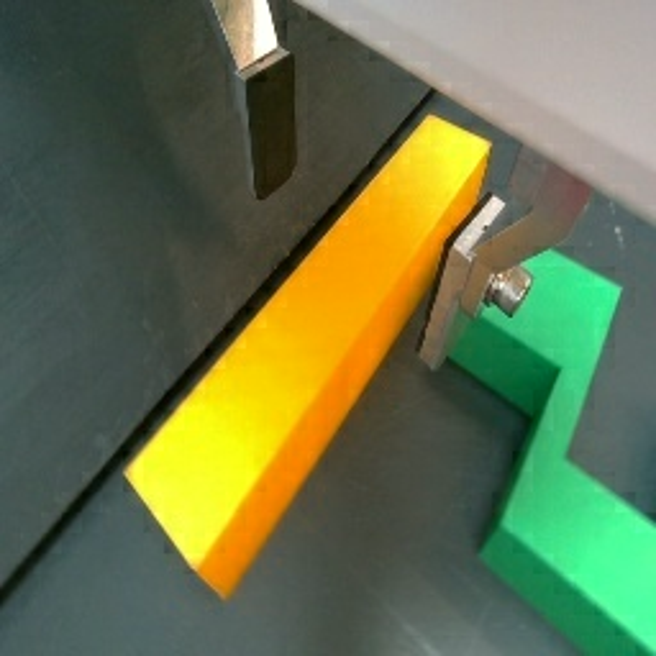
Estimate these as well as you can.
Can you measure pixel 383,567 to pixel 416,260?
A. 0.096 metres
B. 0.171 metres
A. 0.096 metres
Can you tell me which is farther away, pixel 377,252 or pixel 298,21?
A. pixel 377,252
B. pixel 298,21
B. pixel 298,21
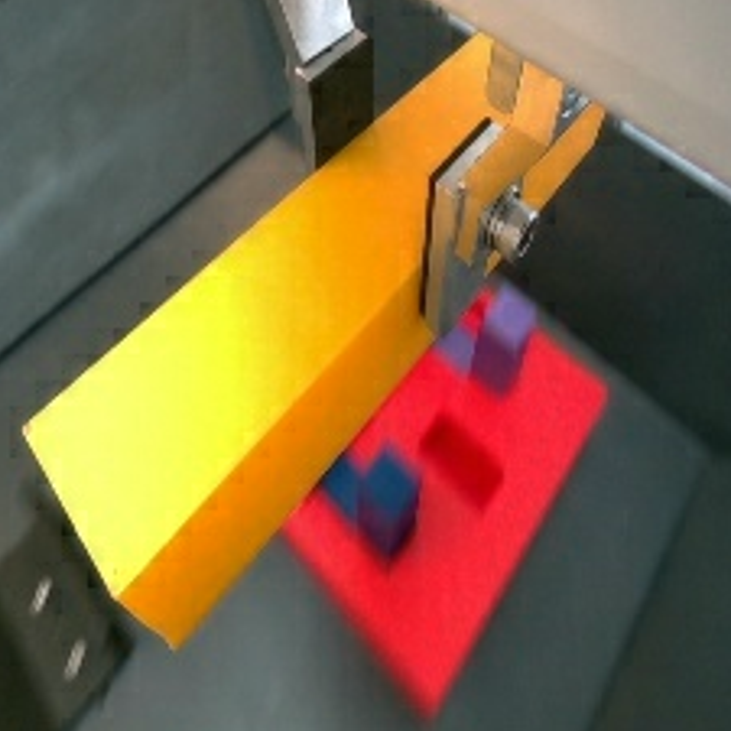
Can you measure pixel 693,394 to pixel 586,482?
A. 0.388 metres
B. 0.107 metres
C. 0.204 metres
B. 0.107 metres
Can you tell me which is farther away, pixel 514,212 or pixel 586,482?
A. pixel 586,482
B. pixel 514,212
A. pixel 586,482
